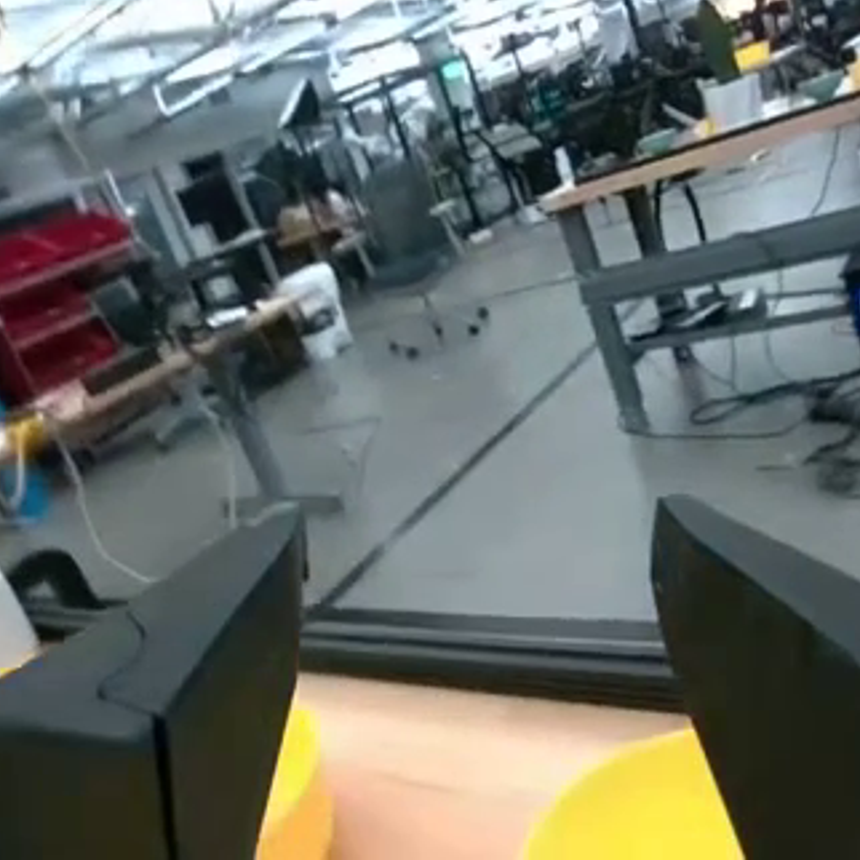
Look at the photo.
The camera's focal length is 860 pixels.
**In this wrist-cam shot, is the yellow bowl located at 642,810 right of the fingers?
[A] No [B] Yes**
B

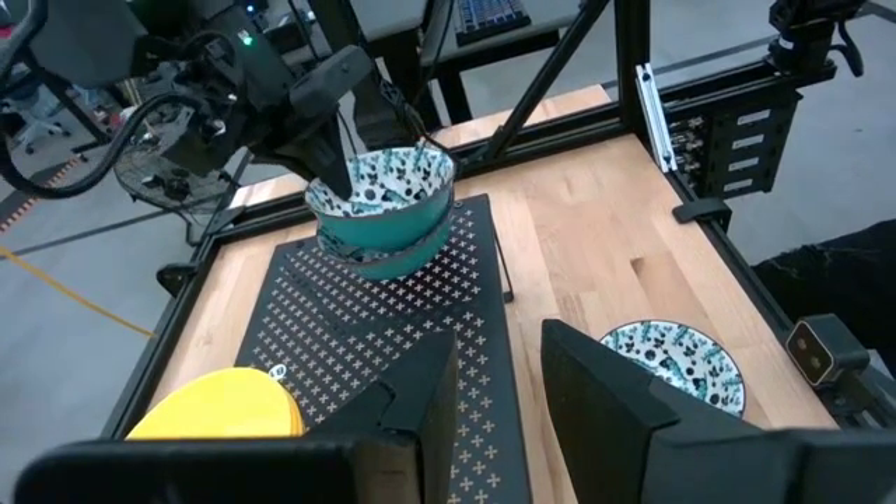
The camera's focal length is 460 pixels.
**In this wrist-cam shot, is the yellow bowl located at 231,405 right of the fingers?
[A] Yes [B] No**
B

